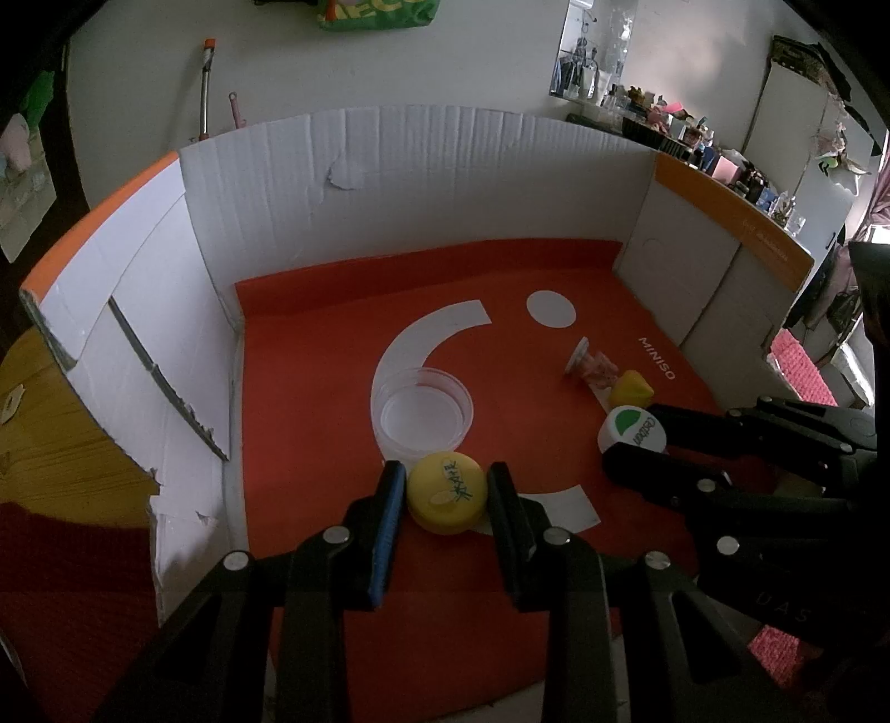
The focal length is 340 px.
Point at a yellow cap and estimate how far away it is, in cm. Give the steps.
Pixel: (446, 490)
Edges: (446, 451), (446, 535)
Apparent size = 535 - 451 = 84 px
Real size ≈ 3.0 cm
Depth = focal length × real size / apparent size = 340 × 3.0 / 84 = 12.1 cm
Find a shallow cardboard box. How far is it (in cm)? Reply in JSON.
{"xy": [434, 184], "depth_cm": 15.1}
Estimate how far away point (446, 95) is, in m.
0.809
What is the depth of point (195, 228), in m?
0.116
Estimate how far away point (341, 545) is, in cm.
7.4
